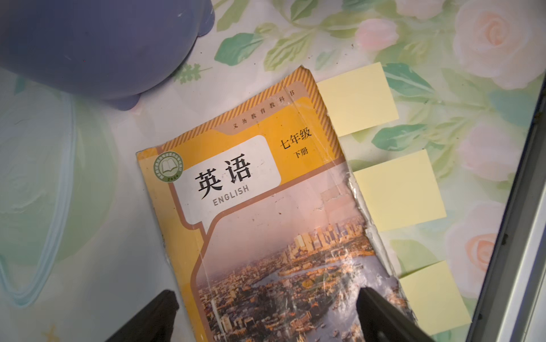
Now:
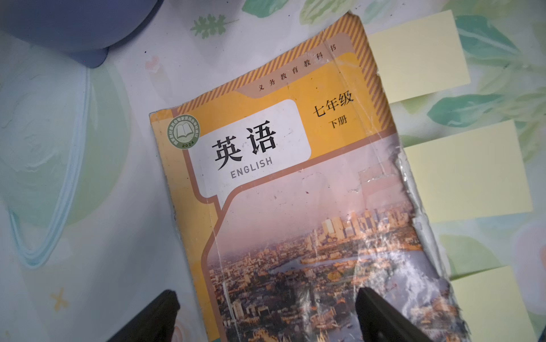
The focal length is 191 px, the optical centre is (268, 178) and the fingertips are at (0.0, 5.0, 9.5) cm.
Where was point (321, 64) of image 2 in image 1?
[283, 106]
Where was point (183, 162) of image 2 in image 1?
[169, 194]
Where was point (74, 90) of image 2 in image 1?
[60, 133]
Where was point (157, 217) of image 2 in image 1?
[145, 247]
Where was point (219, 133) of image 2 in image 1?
[201, 166]
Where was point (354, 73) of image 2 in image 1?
[310, 113]
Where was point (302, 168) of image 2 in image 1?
[274, 193]
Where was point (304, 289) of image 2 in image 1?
[283, 298]
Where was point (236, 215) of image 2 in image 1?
[220, 238]
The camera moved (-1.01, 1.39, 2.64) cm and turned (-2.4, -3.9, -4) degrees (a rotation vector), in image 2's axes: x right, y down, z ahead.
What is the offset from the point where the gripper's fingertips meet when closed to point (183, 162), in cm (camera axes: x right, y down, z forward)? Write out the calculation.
Match in image 1: (169, 194)
Lens distortion: small, but non-square pixels can throw off triangulation
Estimated depth ≈ 17.2 cm
Right of the camera = (x − centre x) × depth ÷ focal length = (183 − 268) × 17.2 ÷ 191 = -7.7 cm
Down from the camera = (y − centre y) × depth ÷ focal length = (162 − 178) × 17.2 ÷ 191 = -1.4 cm
From the fingertips = (right, down, depth) − fingertips = (-7.7, -1.4, 17.2) − (0.0, 5.0, 9.5) = (-7.7, -6.4, 7.7) cm
Between the fingers? no
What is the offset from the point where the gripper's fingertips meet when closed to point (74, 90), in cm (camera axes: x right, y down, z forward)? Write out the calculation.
Match in image 1: (60, 133)
Lens distortion: small, but non-square pixels can throw off triangulation
Estimated depth ≈ 20.2 cm
Right of the camera ≈ -20.5 cm
Down from the camera ≈ -8.8 cm
From the fingertips = (right, down, depth) − fingertips = (-20.5, -8.8, 20.2) − (0.0, 5.0, 9.5) = (-20.5, -13.8, 10.7) cm
Between the fingers? no
